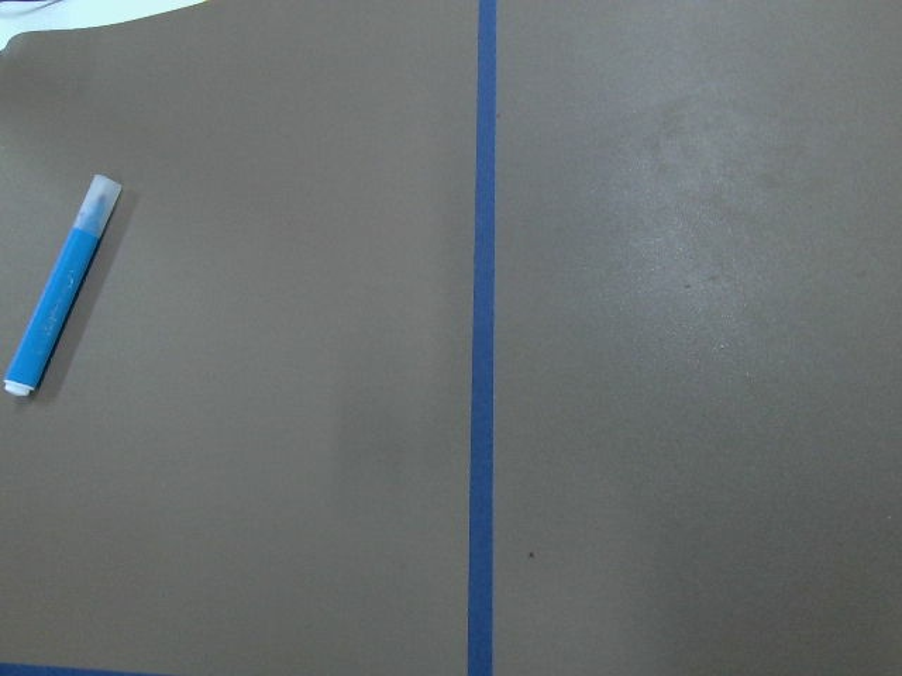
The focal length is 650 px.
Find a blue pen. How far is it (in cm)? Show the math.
Location: (45, 327)
Edge pixels: (15, 395), (111, 180)
Size in pixels = √((111 − 15)² + (395 − 180)²) = 235 px
True size ≈ 13.3 cm
Depth = focal length × true size ÷ size in pixels = 650 × 13.3 ÷ 235 = 36.8 cm
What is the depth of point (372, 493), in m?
0.290
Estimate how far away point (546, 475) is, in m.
0.272
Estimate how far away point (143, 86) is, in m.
0.420
